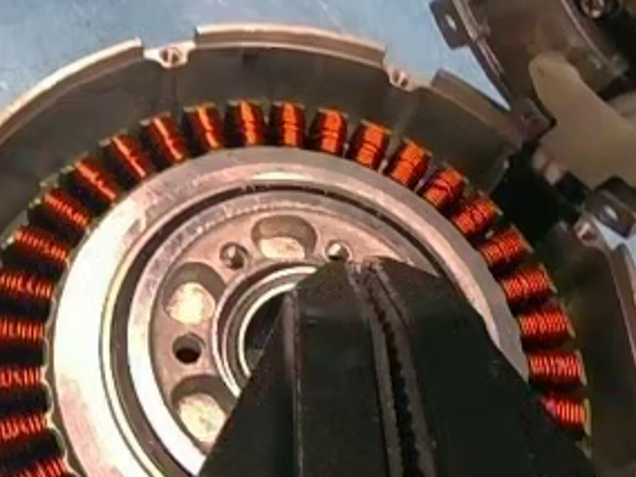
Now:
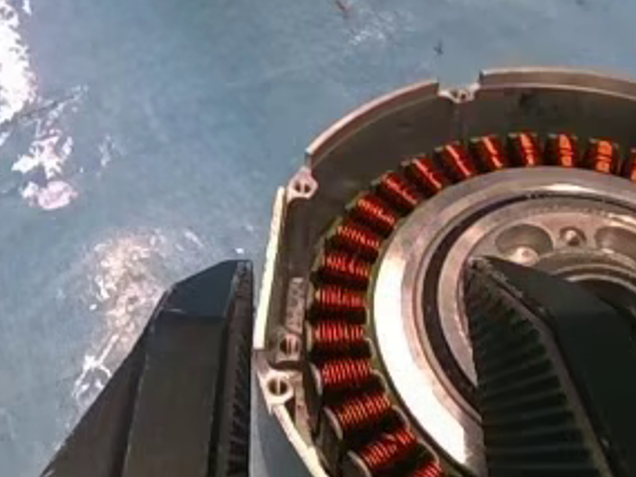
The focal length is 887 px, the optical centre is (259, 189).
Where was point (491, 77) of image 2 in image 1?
[209, 34]
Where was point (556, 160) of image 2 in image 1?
[279, 137]
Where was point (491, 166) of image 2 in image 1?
[205, 147]
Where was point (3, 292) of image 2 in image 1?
out of view
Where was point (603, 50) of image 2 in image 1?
out of view
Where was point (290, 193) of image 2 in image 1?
out of view
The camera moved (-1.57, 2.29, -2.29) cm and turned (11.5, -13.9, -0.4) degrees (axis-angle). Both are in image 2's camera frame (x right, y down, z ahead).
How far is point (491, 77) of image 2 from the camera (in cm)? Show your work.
In image 1: (209, 34)
Lens distortion: small
With the camera's turn undone = (209, 34) rotated by (-11.5, 13.9, 0.4) degrees = (427, 214)
Disparity in y = 214 - 77 = 137 px
Pixels from centre = 214 - 189 = 25 px
Depth = (focal length * move down - pixels from centre * move ahead) / disparity = (887 * 2.29 - 25 * (-2.29)) / 137 = (2031.23 - (-57.25)) / 137 = 2088.48 / 137 = 15.2 cm
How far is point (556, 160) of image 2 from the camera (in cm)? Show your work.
In image 1: (279, 137)
Lens distortion: small
With the camera's turn undone = (279, 137) rotated by (-11.5, 13.9, 0.4) degrees = (501, 319)
Disparity in y = 319 - 160 = 159 px
Pixels from centre = 319 - 189 = 130 px
Depth = (focal length * move down - pixels from centre * move ahead) / disparity = (887 * 2.29 - 130 * (-2.29)) / 159 = (2031.23 - (-297.7)) / 159 = 2328.93 / 159 = 14.6 cm
